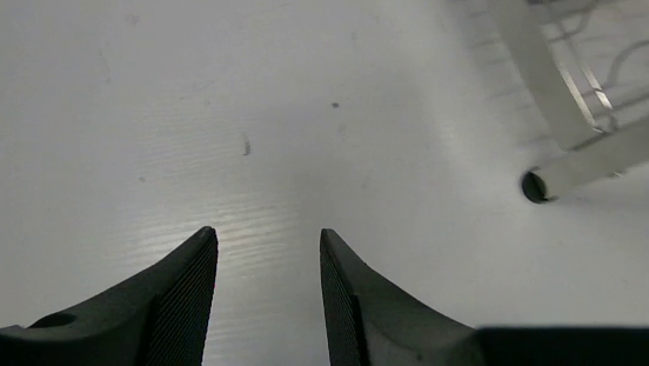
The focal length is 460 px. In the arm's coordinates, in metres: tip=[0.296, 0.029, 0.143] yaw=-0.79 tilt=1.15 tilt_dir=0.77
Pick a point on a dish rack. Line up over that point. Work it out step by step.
Dish rack: pixel (586, 45)
Going straight down, the gripper lands at: (269, 272)
Error right in the picture ≈ 0.222 m
Error up in the picture ≈ 0.162 m
Picture right, in the arm's axes = (cos(yaw), sin(yaw)) = (cos(-0.79), sin(-0.79)) = (0.704, -0.710)
Picture up, in the arm's axes = (-sin(yaw), cos(yaw)) = (0.710, 0.704)
Move = error right × picture right + error up × picture up = 0.222 × (0.704, -0.710) + 0.162 × (0.710, 0.704) = (0.271, -0.044) m
Goal = tip + move = (0.296, 0.029) + (0.271, -0.044) = (0.567, -0.015) m
Distance to move = √(0.271² + (-0.044)²) = 0.275 m
Lined up to begin with (within 0.02 m)? 0.275 ≥ 0.02, so no
